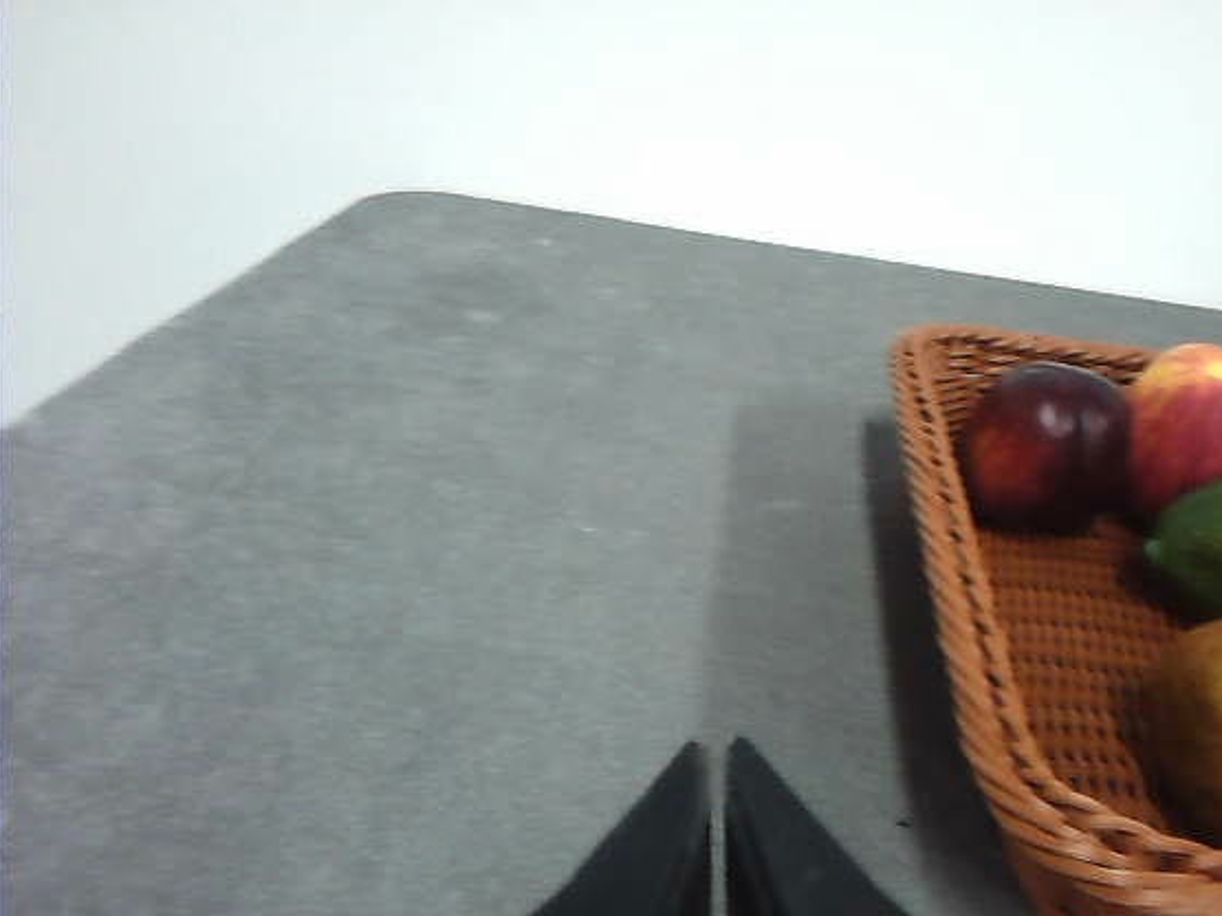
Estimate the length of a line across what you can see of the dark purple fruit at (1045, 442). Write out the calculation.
Actual span ≈ 6.3 cm
Edge pixels: (1045, 364), (1045, 531)
Span in the image = 531 − 364 = 167 px
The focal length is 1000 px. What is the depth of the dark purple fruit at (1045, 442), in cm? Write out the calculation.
Distance from the camera = focal length × actual span ÷ span in the image = 1000 × 6.3 ÷ 167 = 37.7 cm
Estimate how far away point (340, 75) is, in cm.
66.7
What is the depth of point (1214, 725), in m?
0.255
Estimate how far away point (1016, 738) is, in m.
0.217
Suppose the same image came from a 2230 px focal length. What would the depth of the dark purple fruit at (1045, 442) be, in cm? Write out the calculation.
Distance from the camera = focal length × actual span ÷ span in the image = 2230 × 6.3 ÷ 167 = 84.1 cm
